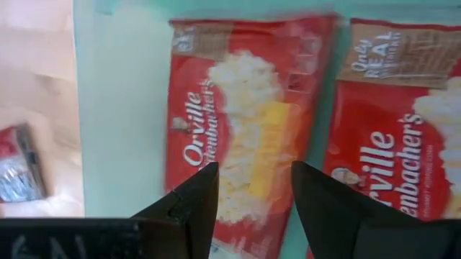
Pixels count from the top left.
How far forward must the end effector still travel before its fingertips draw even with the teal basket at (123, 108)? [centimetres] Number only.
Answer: 11.2
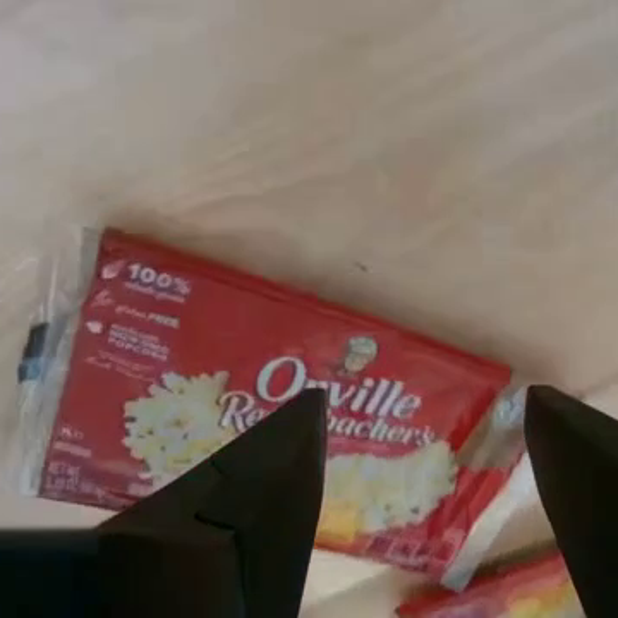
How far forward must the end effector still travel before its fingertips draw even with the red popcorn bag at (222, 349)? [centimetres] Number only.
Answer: 5.2
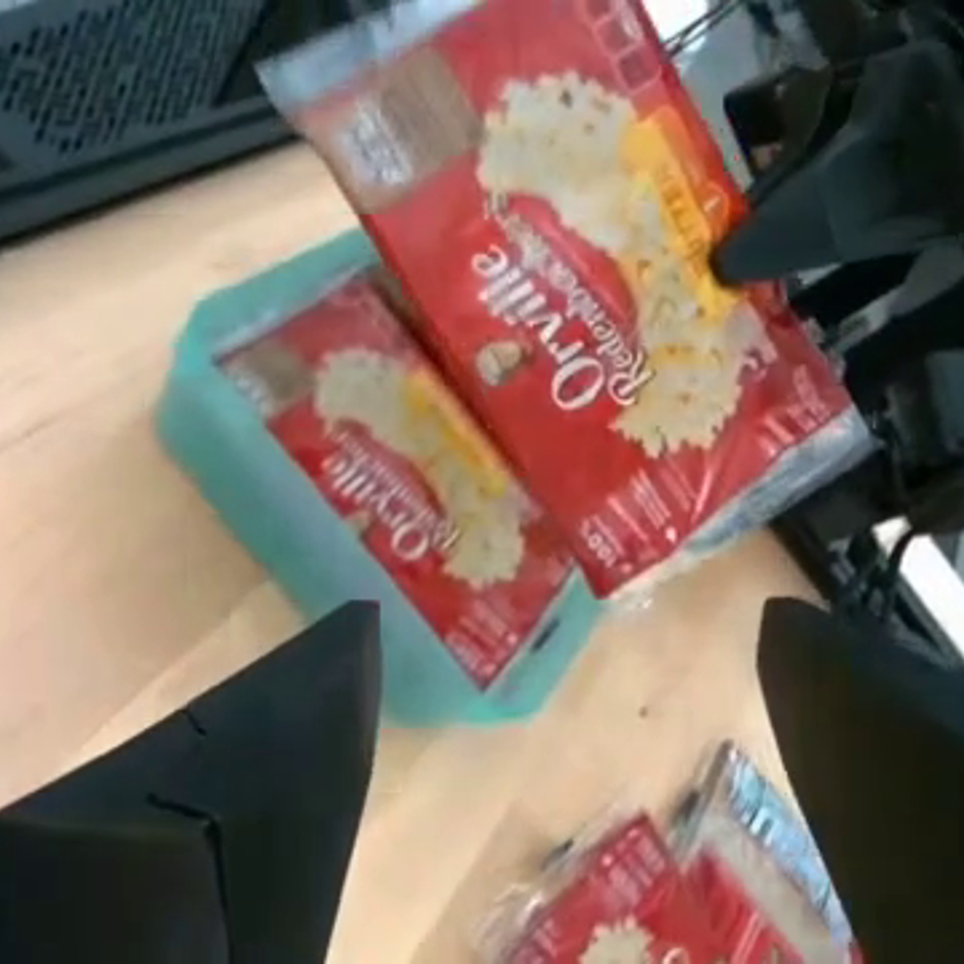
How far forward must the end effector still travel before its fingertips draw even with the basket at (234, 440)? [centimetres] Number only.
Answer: 19.1
